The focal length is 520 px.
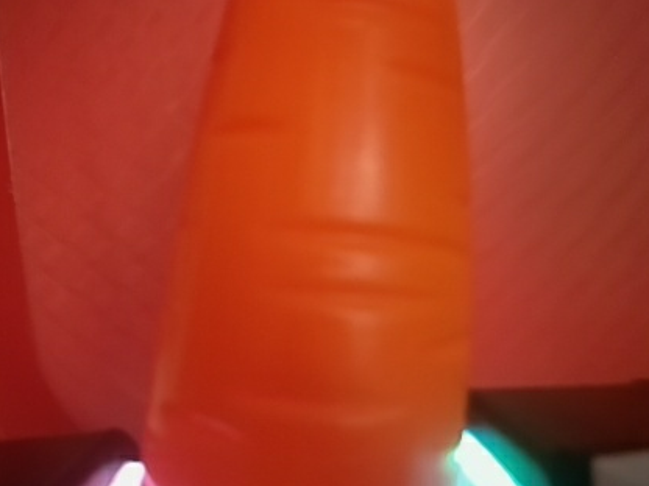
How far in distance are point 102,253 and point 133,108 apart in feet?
0.120

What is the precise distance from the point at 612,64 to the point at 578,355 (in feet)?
0.254

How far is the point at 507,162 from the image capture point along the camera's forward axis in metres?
0.134

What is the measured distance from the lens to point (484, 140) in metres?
0.133

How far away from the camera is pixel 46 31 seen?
120 mm

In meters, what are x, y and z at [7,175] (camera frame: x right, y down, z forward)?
(-0.078, -0.017, 0.121)

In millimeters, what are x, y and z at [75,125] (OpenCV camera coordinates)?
(-61, -29, 123)

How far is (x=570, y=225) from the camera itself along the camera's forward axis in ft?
0.449

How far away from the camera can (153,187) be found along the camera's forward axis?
0.125 m

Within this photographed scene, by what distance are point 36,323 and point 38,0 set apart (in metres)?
0.080

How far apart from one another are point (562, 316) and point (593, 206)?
0.030 m

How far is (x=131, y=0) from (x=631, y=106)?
0.129 metres

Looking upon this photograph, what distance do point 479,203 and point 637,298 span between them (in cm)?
5.3

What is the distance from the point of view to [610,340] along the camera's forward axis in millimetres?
141

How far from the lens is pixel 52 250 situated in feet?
0.408

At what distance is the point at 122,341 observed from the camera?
12.8cm

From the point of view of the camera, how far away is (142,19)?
0.122 meters

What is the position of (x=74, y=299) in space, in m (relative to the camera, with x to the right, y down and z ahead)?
(-0.063, 0.014, 0.126)
